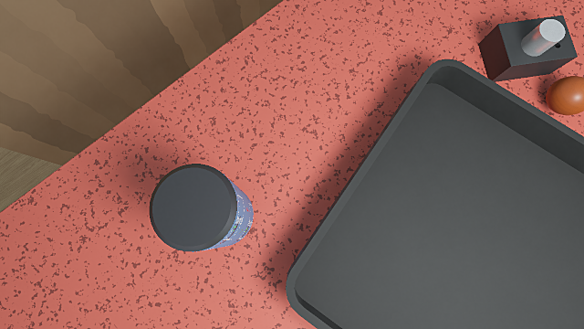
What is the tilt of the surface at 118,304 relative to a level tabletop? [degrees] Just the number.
0

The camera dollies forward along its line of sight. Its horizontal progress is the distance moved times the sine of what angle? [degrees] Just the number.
12

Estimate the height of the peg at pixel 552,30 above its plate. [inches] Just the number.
1.1

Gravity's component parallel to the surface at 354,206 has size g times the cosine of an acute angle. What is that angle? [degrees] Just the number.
90

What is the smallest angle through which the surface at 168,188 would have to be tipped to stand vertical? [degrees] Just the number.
90

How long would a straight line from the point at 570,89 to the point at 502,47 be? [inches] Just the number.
3.2

